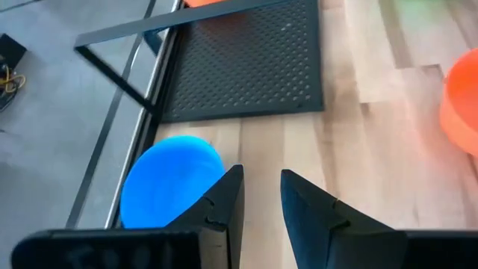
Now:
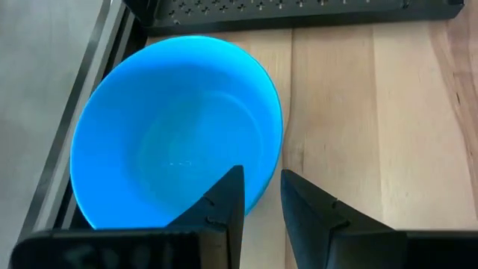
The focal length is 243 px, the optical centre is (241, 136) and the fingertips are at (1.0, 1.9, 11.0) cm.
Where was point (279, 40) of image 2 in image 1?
[233, 125]
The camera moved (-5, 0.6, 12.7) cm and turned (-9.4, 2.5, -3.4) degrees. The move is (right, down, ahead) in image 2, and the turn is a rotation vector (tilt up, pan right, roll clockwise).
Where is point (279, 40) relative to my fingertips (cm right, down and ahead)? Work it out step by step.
Same point in image 1: (233, 125)
Lens distortion: small
Corrected for the turn = (233, 125) rotated by (9.4, -2.5, 3.4) degrees = (224, 84)
Shift in x = 224 - 279 = -55 px
Pixels from centre = 224 - 241 = -17 px
Depth = (focal length * move right - pixels from centre * move ahead) / shift = (243 * (-5) - (-17) * 12.7) / (-55) = (-1215 - (-215.9)) / (-55) = -999.1 / (-55) = 18.2 cm
Right of the camera = (x - centre x) * depth / focal length = (279 - 241) * 18.2 / 243 = 2.8 cm
Down from the camera = (y - centre y) * depth / focal length = (40 - 136) * 18.2 / 243 = -7.2 cm
From the fingertips = (right, down, depth) - fingertips = (2.8, -7.2, 18.2) - (1.0, 1.9, 11.0) = (1.8, -9.1, 7.2) cm
Is that point where the fingertips would close? no
